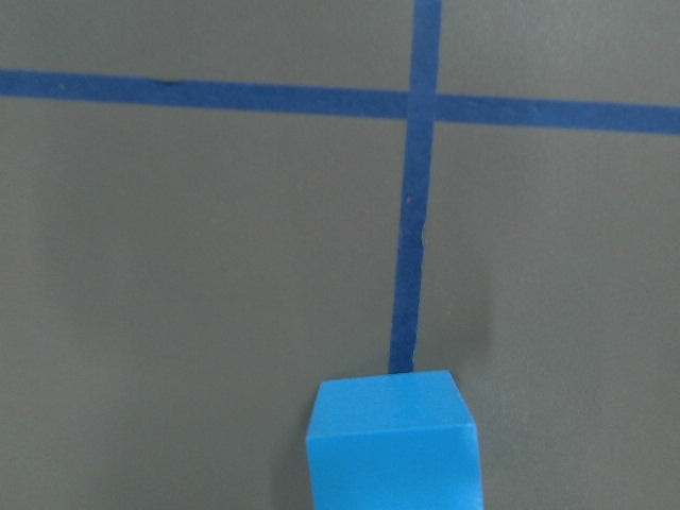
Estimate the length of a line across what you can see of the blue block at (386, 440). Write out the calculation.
Actual size: about 4.5 cm
Edge pixels: (306, 440), (477, 440)
Size in pixels = 477 - 306 = 171 px
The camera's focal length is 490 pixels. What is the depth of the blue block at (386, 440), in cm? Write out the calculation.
Depth = focal length * actual size / size in pixels = 490 * 4.5 / 171 = 12.9 cm
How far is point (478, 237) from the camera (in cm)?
18.0
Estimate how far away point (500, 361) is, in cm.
18.4
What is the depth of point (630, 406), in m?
0.183
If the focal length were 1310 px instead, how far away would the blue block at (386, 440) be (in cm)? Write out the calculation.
Depth = focal length * actual size / size in pixels = 1310 * 4.5 / 171 = 34.5 cm
